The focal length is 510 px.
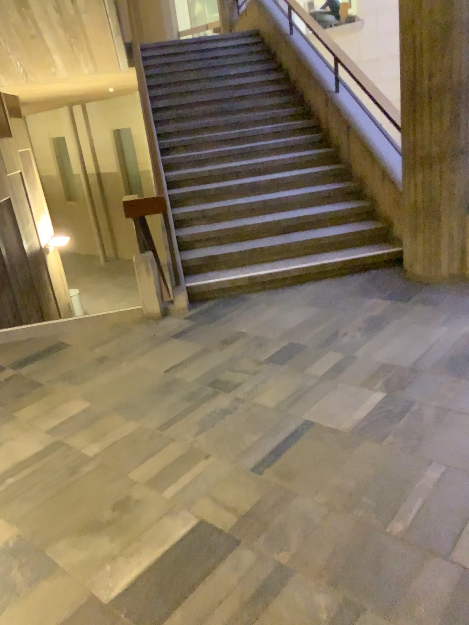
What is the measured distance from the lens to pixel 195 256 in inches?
185

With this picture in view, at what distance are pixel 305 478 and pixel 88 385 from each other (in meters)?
1.60

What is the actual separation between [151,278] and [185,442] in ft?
6.33

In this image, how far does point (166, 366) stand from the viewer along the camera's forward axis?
3.28 meters

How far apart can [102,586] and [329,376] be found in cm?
162

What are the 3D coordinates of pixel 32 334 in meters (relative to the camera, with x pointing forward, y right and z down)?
(4.18, -1.64, 0.23)

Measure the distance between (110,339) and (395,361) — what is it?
2.07 metres

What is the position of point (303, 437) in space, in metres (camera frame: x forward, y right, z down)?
(2.39, 0.32, 0.61)

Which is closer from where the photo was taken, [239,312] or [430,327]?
[430,327]

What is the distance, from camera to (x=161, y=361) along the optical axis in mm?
3357

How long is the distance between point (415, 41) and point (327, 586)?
3459 millimetres

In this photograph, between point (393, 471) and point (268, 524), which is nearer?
point (268, 524)

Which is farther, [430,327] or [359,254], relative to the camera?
[359,254]

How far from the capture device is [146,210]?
3.96m

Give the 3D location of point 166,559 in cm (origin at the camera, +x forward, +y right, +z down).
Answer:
(180, -24, 89)

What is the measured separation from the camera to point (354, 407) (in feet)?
8.40

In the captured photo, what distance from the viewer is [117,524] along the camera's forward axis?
6.54ft

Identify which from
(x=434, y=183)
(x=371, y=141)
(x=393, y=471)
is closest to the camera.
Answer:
(x=393, y=471)

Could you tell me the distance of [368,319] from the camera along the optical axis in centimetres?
356

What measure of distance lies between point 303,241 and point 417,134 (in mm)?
1402

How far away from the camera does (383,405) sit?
8.32 feet

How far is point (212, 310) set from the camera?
4168mm

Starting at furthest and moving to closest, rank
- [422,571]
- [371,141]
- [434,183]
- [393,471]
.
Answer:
[371,141] → [434,183] → [393,471] → [422,571]
